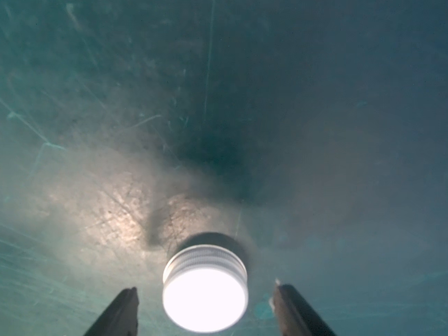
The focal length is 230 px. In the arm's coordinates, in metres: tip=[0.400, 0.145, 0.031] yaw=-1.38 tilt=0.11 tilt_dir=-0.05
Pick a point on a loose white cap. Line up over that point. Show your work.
Loose white cap: pixel (205, 299)
Going straight down, the gripper lands at: (213, 289)
Offset right in the image ≈ -0.003 m
Offset up in the image ≈ -0.006 m
Image right, in the arm's axes = (cos(yaw), sin(yaw)) = (cos(-1.38), sin(-1.38)) = (0.190, -0.982)
Image up, in the arm's axes = (-sin(yaw), cos(yaw)) = (0.982, 0.190)
Move = offset right · image right + offset up · image up = -0.003 · (0.190, -0.982) + (-0.006) · (0.982, 0.190) = (-0.006, 0.002) m
Goal = tip + move = (0.400, 0.145) + (-0.006, 0.002) = (0.394, 0.147) m
Distance to move = √((-0.006)² + 0.002²) = 0.006 m
Lined up before moving (within 0.02 m)? 0.006 < 0.02, so yes
